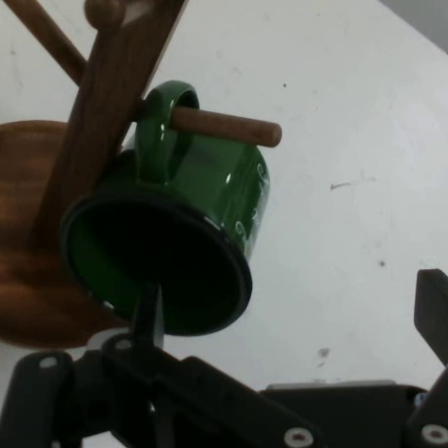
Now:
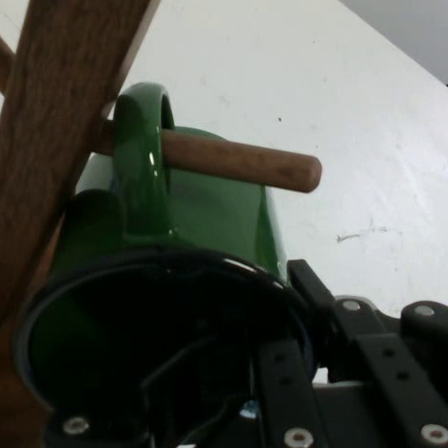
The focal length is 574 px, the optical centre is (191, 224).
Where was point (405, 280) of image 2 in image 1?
[388, 221]
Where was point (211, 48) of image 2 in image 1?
[227, 25]
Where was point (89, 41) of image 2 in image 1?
[134, 55]
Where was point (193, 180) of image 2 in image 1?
[202, 140]
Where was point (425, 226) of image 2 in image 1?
[411, 177]
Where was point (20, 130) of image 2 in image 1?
[88, 109]
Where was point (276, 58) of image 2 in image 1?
[284, 31]
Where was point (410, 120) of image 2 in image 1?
[405, 83]
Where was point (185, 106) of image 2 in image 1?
[203, 77]
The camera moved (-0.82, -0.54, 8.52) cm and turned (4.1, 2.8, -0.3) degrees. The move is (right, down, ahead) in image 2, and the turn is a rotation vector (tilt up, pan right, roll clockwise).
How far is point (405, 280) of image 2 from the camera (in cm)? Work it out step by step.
Match in image 1: (388, 221)
Lens distortion: small
Without the rotation = (388, 221) rotated by (-4.1, -2.8, 0.3) degrees = (357, 263)
Parallax in x = 357 − 405 = -48 px
Pixels from centre = 357 − 191 = 166 px
Depth = (focal length × move right − pixels from centre × move ahead) / parallax = (574 × (-0.82) − 166 × 8.52) / (-48) = (-470.68 − 1414.32) / (-48) = -1885 / (-48) = 39.3 cm
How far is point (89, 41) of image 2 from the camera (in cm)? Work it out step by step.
Match in image 1: (134, 55)
Lens distortion: small
Without the rotation = (134, 55) rotated by (-4.1, -2.8, 0.3) degrees = (108, 98)
Parallax in y = 98 − 41 = 57 px
Pixels from centre = 98 − 224 = -126 px
Depth = (focal length × move down − pixels from centre × move ahead) / parallax = (574 × (-0.54) − (-126) × 8.52) / 57 = (-309.96 − (-1073.52)) / 57 = 763.56 / 57 = 13.4 cm
